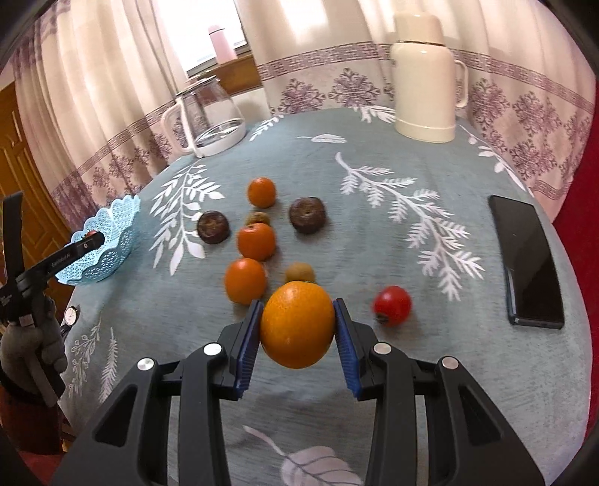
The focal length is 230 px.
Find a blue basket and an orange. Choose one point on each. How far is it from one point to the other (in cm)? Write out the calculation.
Blue basket: at (109, 239), depth ~ 34.7 cm
Orange: at (297, 324), depth ~ 9.4 cm
Difference across the image ~ 38.0 cm
Depth difference = 34.7 - 9.4 = 25.3 cm
Distance = sqrt(difference across the image**2 + depth difference**2) = sqrt(38.0**2 + 25.3**2) = 45.7 cm
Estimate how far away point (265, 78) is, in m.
0.494
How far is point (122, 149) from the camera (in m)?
0.685
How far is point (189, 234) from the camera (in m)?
0.295
